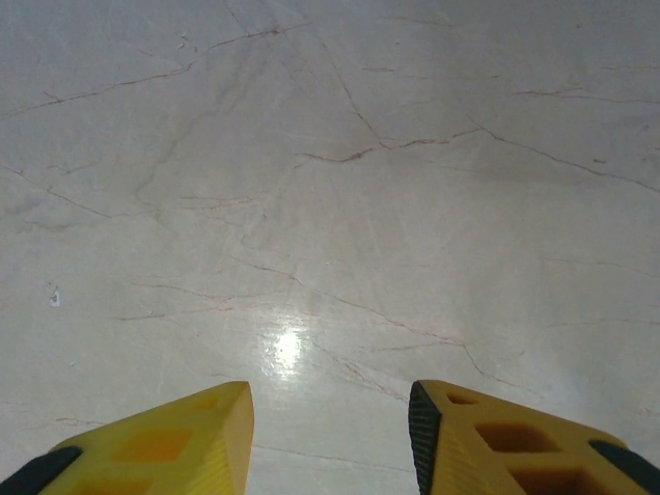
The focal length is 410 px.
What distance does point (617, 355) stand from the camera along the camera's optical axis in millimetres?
162

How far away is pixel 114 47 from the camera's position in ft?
0.518

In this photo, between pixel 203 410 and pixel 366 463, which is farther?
pixel 366 463

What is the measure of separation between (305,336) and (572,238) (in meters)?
0.113

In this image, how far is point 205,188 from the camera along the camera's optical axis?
16.8 cm

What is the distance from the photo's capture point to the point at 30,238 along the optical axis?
0.614 ft

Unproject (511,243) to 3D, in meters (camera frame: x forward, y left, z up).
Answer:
(0.156, -0.069, 0.002)

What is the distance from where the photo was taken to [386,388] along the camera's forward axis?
0.594 feet

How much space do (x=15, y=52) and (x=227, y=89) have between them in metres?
0.092

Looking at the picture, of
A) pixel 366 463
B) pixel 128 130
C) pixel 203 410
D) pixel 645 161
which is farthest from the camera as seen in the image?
pixel 366 463

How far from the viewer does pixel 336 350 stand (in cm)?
17.9

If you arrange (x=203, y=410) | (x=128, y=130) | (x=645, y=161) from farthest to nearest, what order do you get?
1. (x=128, y=130)
2. (x=645, y=161)
3. (x=203, y=410)

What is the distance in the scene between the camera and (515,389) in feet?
0.565

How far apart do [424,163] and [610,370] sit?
11.3cm

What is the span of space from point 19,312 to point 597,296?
262 millimetres

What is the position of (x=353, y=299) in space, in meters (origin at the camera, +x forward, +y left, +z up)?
(0.172, -0.010, -0.022)

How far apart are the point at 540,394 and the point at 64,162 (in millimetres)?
226

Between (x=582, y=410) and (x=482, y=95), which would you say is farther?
(x=582, y=410)

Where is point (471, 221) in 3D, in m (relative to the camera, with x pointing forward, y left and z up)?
(0.156, -0.054, 0.010)

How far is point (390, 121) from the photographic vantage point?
151mm

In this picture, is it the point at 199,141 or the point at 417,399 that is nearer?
the point at 417,399

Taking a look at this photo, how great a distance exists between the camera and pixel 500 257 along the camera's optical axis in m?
0.158

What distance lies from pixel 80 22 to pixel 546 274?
206mm
